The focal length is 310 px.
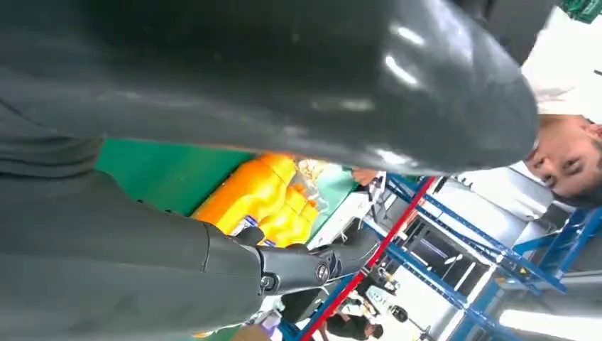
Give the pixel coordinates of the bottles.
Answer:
(263, 195)

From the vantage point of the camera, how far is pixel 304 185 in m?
0.518

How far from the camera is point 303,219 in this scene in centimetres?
55.0

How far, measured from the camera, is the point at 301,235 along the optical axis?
55.5 cm
